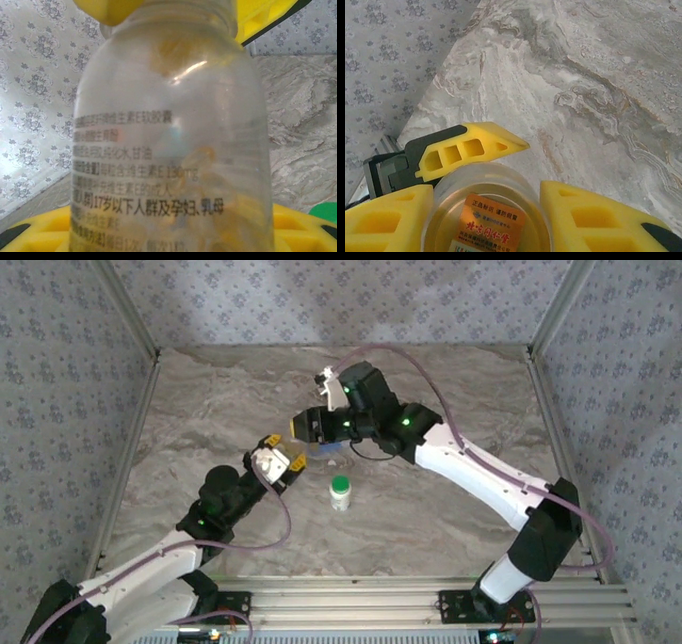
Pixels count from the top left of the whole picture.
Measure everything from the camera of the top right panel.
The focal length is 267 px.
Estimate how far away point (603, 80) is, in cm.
36.2
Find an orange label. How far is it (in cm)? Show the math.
Location: (491, 227)
Edge pixels: (458, 223), (518, 241)
Size in the image = sqrt((518 - 458)^2 + (241 - 223)^2) = 63 px
Real size: about 1.8 cm
Distance = focal length * real size / size in the image = 267 * 1.8 / 63 = 7.6 cm
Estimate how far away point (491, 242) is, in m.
0.075
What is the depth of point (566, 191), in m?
0.081
